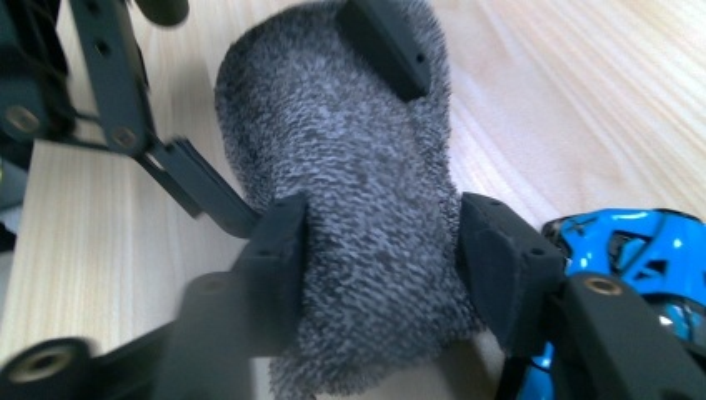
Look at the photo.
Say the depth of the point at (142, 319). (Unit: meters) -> approx. 0.148 m
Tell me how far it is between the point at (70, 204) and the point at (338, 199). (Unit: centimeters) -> approx. 17.5 cm
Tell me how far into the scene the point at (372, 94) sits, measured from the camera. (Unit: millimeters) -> approx. 114 mm
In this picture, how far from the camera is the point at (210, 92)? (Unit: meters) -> approx. 0.206 m
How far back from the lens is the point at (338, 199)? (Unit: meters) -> approx. 0.088 m
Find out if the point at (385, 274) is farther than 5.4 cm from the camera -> yes
